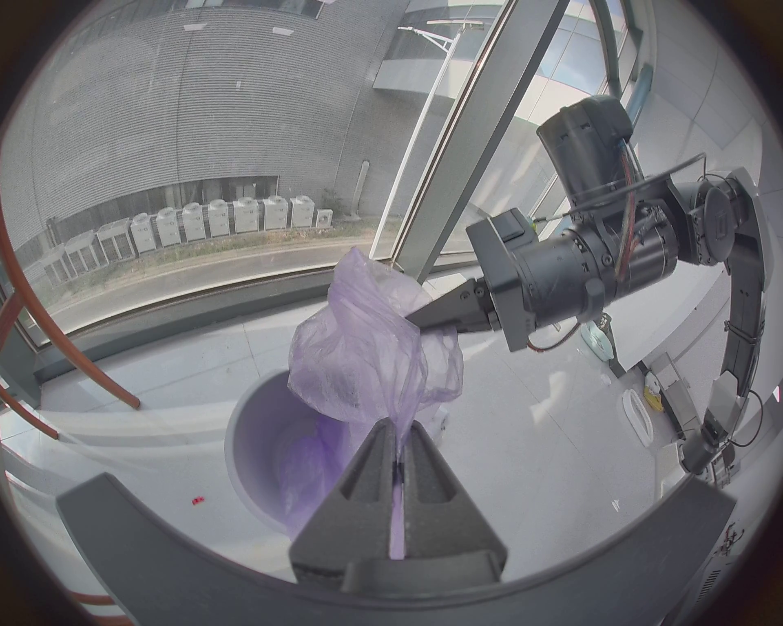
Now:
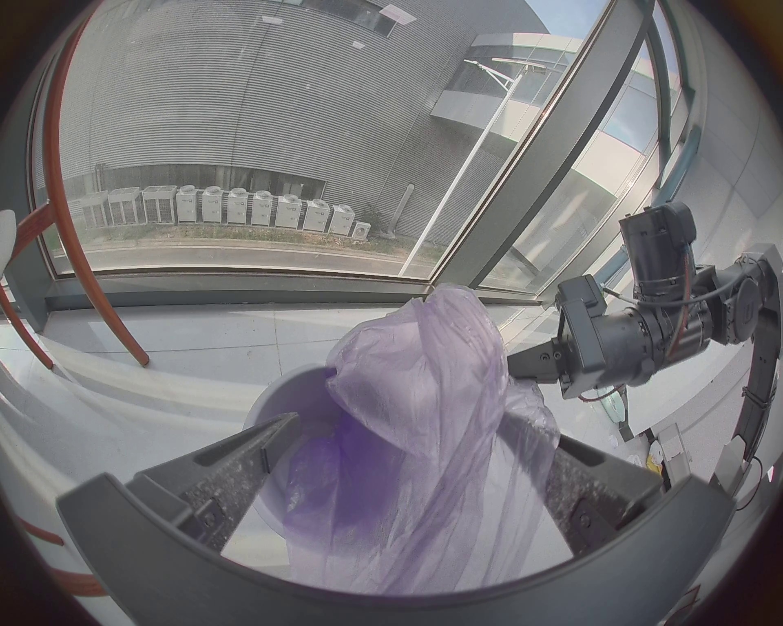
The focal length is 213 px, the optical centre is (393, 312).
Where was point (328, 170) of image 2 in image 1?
[278, 164]
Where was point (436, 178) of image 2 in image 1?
[389, 151]
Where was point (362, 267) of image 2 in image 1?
[332, 254]
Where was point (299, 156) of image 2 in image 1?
[243, 158]
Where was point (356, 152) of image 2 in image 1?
[300, 142]
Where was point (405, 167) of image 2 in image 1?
[354, 146]
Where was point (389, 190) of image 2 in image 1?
[342, 172]
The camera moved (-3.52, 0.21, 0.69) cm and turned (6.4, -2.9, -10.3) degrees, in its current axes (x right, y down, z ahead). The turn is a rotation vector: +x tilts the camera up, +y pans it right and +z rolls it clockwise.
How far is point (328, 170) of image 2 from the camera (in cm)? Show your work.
Match in image 1: (278, 164)
Lens distortion: too large to triangulate
Depth ≈ 42.6 cm
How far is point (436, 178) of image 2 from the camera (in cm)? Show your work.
Match in image 1: (389, 151)
Lens distortion: too large to triangulate
Depth ≈ 55.2 cm
